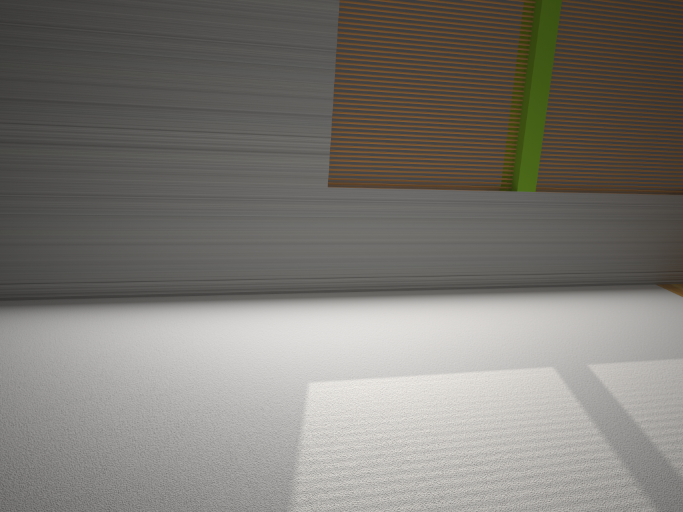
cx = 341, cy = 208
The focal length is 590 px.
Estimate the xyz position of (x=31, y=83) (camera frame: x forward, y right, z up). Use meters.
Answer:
(3.01, -1.58, 0.64)

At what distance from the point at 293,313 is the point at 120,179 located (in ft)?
3.93

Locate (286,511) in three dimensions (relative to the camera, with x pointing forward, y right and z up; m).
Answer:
(1.79, -0.17, -0.92)

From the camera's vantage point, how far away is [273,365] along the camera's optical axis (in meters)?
2.69

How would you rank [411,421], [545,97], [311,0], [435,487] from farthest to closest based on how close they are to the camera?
[545,97]
[311,0]
[411,421]
[435,487]

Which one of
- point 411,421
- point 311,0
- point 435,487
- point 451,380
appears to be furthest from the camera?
point 311,0

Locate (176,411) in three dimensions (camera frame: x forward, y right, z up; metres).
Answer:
(2.28, -0.64, -0.78)

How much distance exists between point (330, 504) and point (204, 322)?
1.48 metres

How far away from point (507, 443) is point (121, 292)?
2.23 m

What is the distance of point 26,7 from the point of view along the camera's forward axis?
2.93m

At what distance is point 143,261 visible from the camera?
335 cm

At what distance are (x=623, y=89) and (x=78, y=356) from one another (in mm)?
3648

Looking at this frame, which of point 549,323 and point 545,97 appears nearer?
point 549,323

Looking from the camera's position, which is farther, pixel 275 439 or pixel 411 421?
pixel 411 421

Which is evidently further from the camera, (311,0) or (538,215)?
(538,215)

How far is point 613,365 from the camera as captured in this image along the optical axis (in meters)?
2.93

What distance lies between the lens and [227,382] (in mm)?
2514

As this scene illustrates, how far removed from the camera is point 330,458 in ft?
6.74

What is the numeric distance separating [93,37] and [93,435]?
6.46ft

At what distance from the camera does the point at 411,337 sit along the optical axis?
3.09 meters

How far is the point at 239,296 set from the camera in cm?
351

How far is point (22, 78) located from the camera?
2.99 meters

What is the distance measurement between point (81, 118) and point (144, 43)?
52cm
